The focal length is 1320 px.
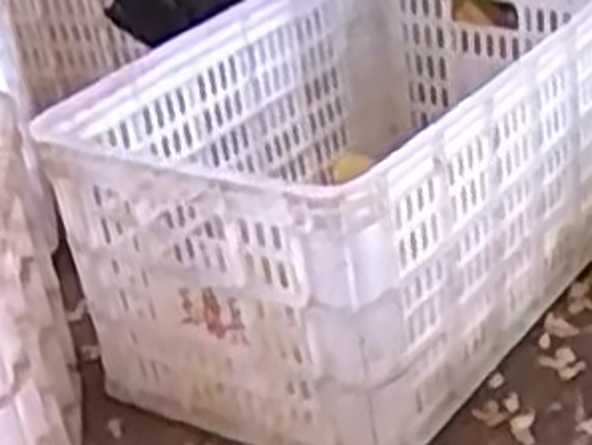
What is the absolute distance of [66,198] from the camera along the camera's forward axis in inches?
46.72

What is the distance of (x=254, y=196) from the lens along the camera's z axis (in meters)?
1.053

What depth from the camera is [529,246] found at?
50.38 inches

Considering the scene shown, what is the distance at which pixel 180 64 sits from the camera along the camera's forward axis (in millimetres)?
1299

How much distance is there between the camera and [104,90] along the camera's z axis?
4.164 feet

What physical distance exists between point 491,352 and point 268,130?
37.3 cm

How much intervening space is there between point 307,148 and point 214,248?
1.398 ft

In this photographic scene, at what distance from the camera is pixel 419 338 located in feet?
3.701

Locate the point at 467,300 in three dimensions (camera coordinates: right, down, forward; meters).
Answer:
(0.156, 0.071, 1.200)

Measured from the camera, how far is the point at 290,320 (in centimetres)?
110.8

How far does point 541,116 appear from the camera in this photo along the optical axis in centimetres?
123.1

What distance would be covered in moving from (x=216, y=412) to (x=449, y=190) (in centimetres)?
30.0

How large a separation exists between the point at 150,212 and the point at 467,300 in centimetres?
29.2

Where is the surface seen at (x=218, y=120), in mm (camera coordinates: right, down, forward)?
(-79, -105, 1397)

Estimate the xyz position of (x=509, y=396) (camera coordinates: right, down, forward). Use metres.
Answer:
(0.197, 0.161, 1.216)

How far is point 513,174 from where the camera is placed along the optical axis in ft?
3.994
